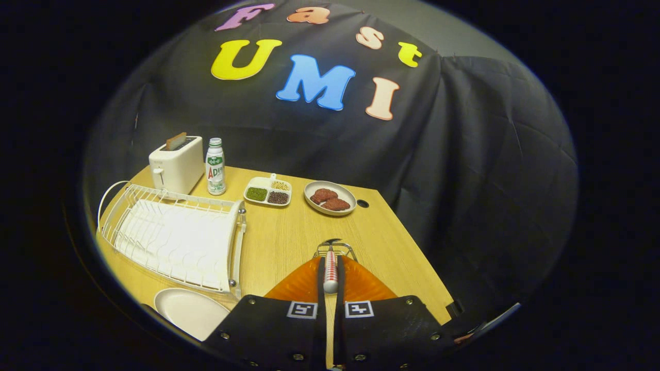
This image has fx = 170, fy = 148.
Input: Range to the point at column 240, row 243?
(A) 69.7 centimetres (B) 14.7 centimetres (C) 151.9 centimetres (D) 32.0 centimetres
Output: (D)
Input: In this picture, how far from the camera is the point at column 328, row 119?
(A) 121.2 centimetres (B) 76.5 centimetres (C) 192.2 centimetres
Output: (B)
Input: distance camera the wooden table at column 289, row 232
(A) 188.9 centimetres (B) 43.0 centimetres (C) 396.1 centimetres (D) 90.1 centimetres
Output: (B)
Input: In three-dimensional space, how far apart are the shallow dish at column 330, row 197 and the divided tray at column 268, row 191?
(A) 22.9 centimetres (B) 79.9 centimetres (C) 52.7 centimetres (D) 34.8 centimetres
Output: (A)
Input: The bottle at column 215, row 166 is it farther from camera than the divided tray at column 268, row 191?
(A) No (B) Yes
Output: (A)
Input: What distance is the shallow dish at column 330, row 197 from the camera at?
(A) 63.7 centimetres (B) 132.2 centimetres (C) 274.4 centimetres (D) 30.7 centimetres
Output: (A)
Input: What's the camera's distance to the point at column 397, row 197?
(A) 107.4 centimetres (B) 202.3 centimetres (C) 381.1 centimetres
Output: (A)
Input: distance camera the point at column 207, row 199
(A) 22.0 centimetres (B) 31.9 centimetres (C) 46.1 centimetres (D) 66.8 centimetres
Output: (B)
